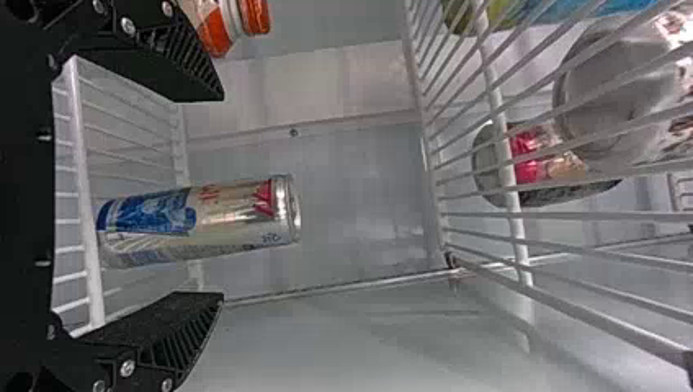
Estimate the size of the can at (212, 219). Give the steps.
Physical size ≈ 13.6 cm
Edges: (96, 235), (297, 208)
Size in pixels = √((297 − 96)² + (235 − 208)²) = 203 px
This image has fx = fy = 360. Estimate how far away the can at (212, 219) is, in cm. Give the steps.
Depth = focal length × physical size / size in pixels = 360 × 13.6 / 203 = 24.1 cm
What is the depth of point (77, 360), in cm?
8.9
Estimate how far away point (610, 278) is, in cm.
28.1
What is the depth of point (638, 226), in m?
0.428
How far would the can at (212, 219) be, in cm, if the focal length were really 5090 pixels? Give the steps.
Depth = focal length × physical size / size in pixels = 5090 × 13.6 / 203 = 341.0 cm
